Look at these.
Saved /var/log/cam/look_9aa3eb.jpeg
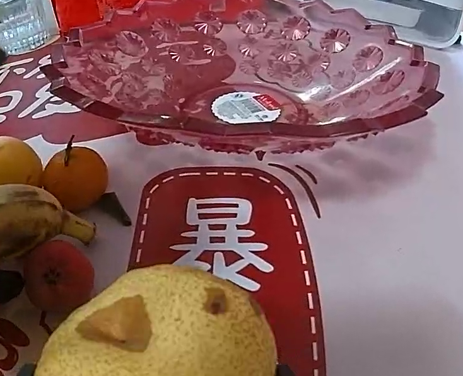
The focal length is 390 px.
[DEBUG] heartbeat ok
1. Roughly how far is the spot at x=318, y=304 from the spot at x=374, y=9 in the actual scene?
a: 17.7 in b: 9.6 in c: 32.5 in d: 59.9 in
a
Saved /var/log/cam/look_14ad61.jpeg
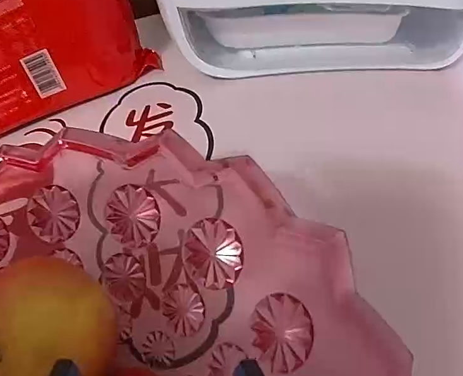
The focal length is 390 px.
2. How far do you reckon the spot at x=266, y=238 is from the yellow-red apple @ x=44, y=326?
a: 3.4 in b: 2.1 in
a
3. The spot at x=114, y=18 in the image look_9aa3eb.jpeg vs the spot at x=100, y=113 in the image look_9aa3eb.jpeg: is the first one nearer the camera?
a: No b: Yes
a
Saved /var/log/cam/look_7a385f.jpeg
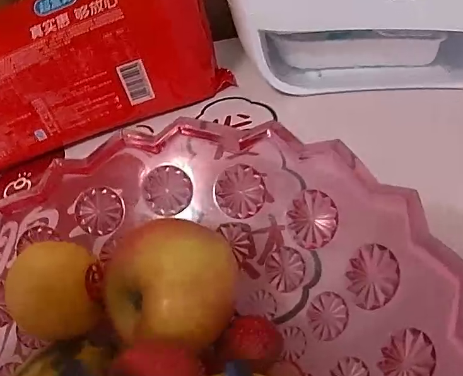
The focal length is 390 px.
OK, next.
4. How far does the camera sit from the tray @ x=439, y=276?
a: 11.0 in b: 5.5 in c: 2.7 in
b
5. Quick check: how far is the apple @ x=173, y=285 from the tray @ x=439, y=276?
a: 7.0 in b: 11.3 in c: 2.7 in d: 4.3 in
d
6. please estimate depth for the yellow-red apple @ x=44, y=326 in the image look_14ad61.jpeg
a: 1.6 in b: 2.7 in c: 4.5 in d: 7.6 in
c
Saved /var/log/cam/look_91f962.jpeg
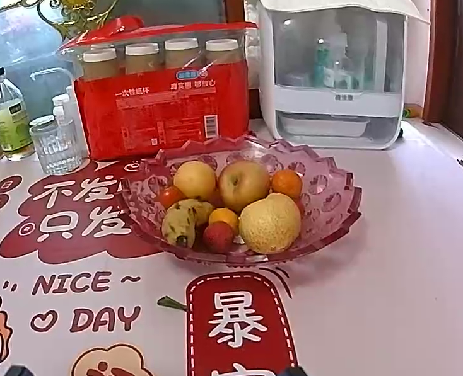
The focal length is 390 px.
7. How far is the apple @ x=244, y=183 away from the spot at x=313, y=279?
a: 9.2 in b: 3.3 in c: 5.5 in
c
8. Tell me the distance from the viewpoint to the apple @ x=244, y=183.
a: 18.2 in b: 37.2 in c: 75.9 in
a
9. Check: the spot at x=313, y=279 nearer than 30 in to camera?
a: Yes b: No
a
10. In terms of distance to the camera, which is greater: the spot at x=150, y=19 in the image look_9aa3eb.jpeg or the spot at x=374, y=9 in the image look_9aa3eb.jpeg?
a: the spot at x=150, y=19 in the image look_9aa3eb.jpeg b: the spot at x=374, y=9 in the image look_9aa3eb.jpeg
b
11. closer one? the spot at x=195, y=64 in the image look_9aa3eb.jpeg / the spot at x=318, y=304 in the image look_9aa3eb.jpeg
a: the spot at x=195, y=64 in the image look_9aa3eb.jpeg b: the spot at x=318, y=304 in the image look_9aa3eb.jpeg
b
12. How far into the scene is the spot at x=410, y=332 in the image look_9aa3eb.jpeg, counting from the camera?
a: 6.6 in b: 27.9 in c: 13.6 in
a
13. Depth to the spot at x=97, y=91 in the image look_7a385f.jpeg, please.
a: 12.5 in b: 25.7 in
a
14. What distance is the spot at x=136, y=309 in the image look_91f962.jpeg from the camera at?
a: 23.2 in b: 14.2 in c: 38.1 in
b
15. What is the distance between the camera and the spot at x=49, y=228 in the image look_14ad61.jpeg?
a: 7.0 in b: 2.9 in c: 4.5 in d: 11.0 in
a
